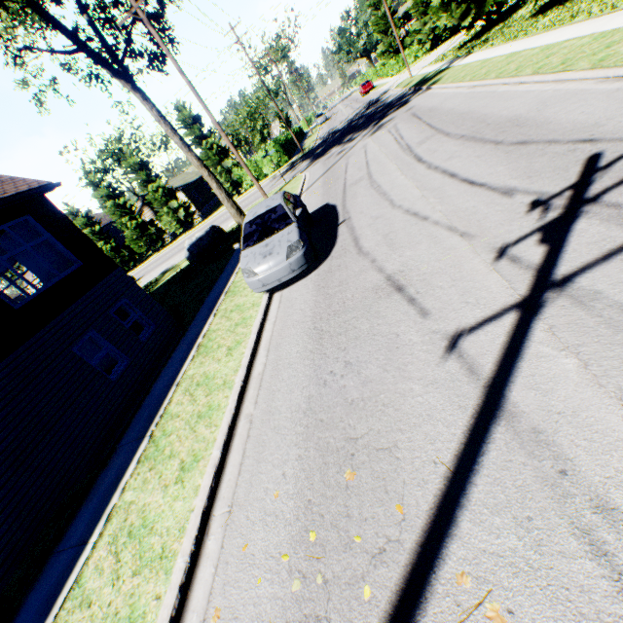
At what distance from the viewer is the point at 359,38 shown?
64.4m

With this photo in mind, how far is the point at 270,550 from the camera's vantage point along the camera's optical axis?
3.13m

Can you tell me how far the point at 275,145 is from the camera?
108ft

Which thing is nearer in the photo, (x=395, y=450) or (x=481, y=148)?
(x=395, y=450)

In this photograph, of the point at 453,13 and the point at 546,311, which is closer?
the point at 546,311

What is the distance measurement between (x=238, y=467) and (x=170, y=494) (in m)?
1.11

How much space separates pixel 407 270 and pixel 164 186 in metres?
39.1

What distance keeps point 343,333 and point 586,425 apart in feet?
10.6

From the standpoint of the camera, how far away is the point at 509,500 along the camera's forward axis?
2.38 m

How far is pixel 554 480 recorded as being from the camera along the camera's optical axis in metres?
2.32

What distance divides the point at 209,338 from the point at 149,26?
12530mm

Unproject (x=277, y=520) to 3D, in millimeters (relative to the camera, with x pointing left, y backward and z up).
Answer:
(359, -3330, -2232)

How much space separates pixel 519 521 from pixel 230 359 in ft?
17.5

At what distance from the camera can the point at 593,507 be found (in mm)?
2104

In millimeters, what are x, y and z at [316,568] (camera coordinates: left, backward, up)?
(-48, -2770, -2289)

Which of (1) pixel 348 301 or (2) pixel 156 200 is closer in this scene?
(1) pixel 348 301

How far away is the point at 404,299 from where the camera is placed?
195 inches

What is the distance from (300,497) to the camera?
3379 mm

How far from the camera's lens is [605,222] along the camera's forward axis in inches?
152

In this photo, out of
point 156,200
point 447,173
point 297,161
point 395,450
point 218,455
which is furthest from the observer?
point 156,200

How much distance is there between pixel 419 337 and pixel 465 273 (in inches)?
51.8

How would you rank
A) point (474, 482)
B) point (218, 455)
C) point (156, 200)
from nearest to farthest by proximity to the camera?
point (474, 482), point (218, 455), point (156, 200)

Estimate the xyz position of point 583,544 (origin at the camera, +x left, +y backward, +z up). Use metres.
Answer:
(-1.75, -2.01, -1.50)
